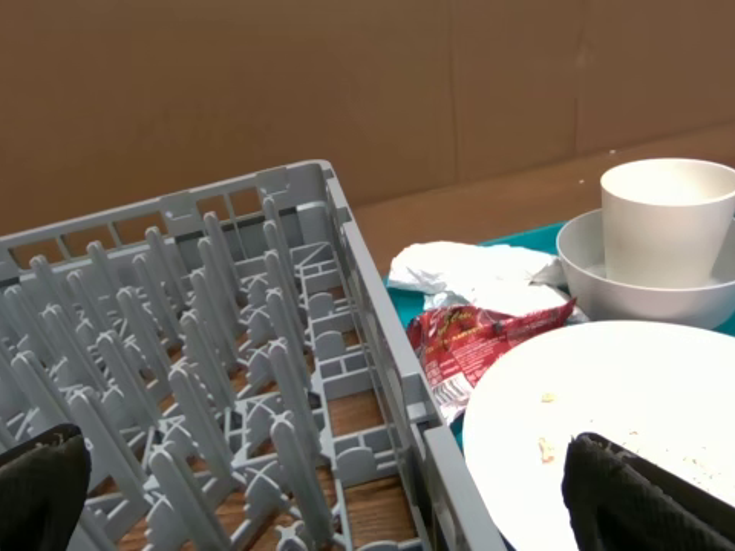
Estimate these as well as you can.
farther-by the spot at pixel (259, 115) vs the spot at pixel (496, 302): 18.9 cm
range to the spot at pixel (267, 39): 51.0 cm
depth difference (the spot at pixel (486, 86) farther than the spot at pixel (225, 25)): 7.5 cm
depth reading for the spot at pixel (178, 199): 46.5 cm
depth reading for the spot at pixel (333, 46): 52.3 cm
